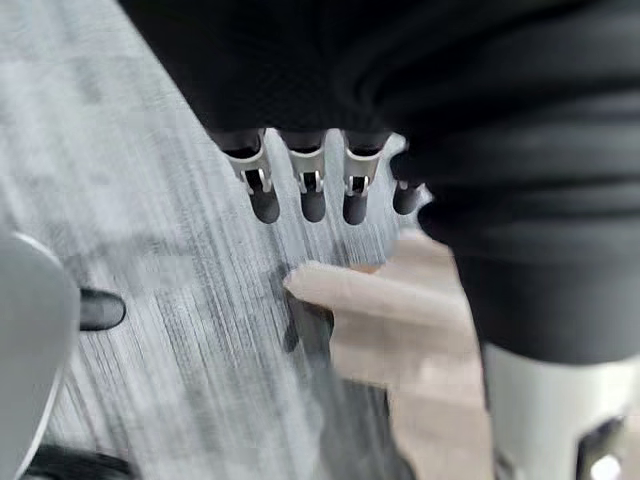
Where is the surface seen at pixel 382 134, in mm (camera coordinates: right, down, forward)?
(21, -44, 116)

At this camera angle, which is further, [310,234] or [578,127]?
[310,234]

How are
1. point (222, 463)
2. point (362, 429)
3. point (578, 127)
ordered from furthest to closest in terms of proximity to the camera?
1. point (362, 429)
2. point (222, 463)
3. point (578, 127)

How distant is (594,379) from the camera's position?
6.6 centimetres

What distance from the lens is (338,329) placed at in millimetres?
510

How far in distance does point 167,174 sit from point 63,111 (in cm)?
16.9

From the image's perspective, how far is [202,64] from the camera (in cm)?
7.2

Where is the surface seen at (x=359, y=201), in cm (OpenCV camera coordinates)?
(1.8, -2.8, 17.5)

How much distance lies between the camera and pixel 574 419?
0.228ft

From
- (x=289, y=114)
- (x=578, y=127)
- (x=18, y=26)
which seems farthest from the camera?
(x=18, y=26)

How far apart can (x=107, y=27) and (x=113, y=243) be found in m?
0.36

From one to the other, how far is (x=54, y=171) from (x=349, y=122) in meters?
0.59

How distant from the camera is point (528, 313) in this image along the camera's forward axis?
0.215 feet

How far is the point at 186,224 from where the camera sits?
0.56 metres

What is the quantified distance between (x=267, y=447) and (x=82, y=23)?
840mm

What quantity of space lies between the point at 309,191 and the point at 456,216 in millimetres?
112

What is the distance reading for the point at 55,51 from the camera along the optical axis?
18.42 inches

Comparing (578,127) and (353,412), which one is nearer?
(578,127)

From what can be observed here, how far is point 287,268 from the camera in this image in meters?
0.65

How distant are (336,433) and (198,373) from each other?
0.36 m

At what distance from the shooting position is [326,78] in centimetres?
6.9

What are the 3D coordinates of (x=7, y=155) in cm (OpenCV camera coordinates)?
(-48.1, -14.0, 44.7)

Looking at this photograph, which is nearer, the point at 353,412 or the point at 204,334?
the point at 204,334
